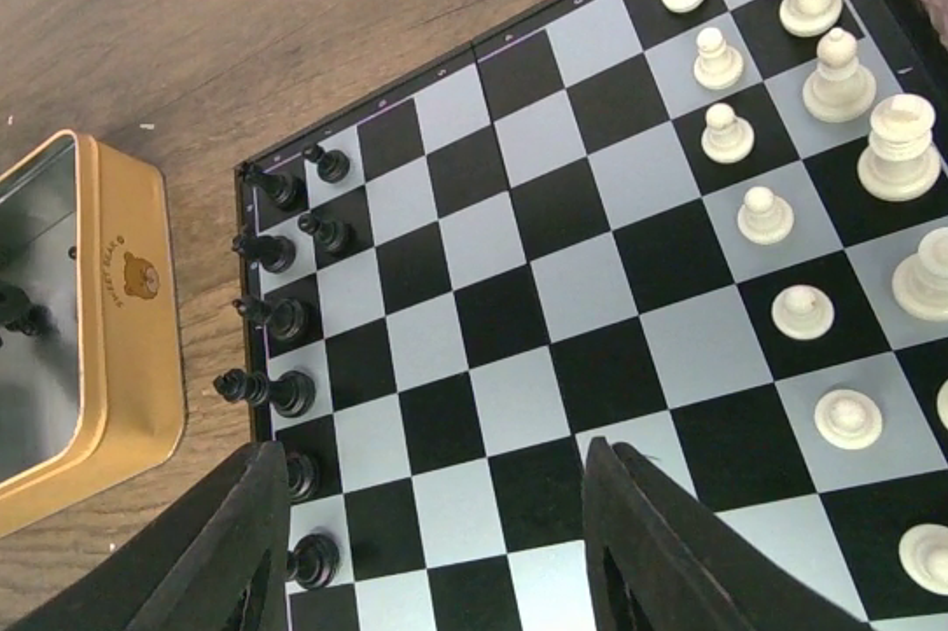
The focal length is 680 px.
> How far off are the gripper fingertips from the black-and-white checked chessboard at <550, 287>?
15.7 cm
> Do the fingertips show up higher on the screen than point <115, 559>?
yes
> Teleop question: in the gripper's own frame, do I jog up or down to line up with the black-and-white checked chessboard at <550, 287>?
down
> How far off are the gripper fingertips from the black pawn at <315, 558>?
18.3 cm
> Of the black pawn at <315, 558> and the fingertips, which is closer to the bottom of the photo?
the black pawn at <315, 558>
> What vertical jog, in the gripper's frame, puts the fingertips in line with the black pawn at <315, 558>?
14.3 cm down
